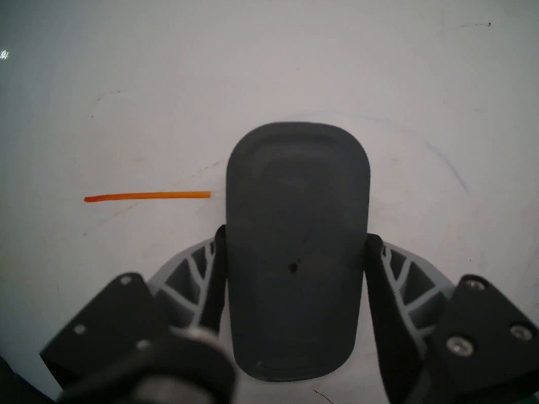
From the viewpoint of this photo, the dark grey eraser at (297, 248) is 3.8 inches away.
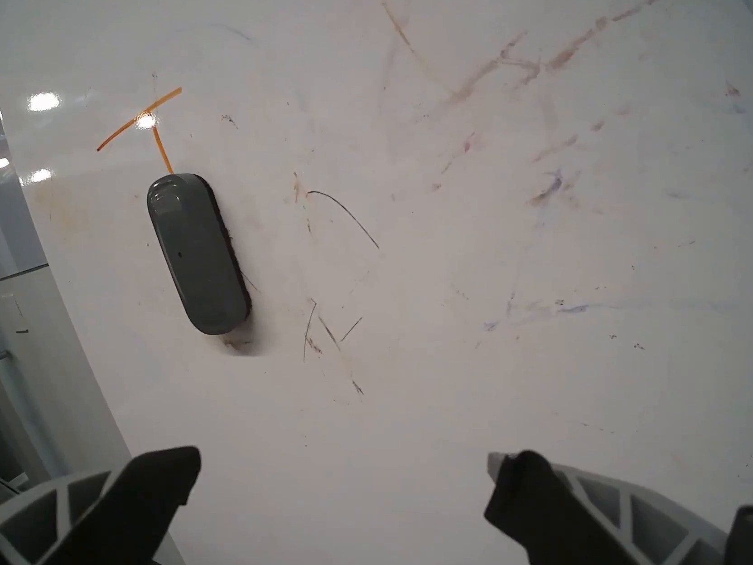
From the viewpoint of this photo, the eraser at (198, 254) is 12.7 inches away.
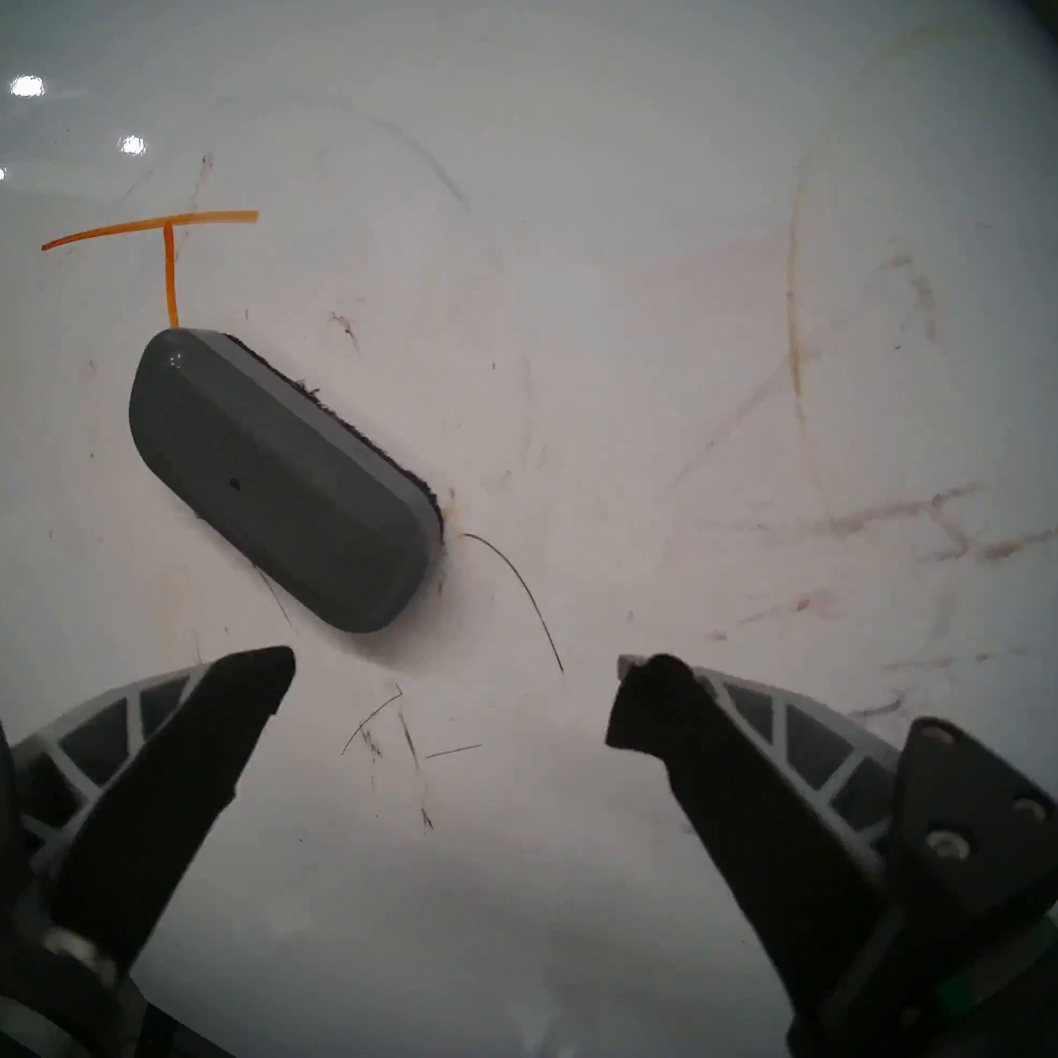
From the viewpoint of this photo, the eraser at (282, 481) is 6.4 inches away.
